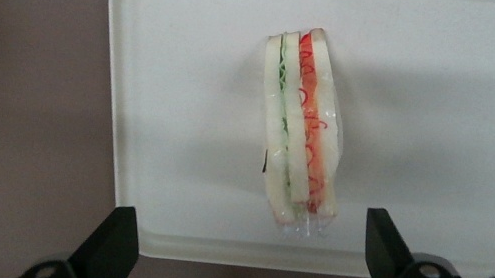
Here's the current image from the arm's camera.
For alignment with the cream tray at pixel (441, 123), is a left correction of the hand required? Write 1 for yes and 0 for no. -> 0
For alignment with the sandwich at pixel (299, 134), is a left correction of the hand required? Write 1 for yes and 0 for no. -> 0
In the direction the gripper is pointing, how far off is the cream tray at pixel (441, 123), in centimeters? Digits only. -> 16.5
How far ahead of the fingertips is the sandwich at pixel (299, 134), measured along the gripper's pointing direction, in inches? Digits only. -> 3.6
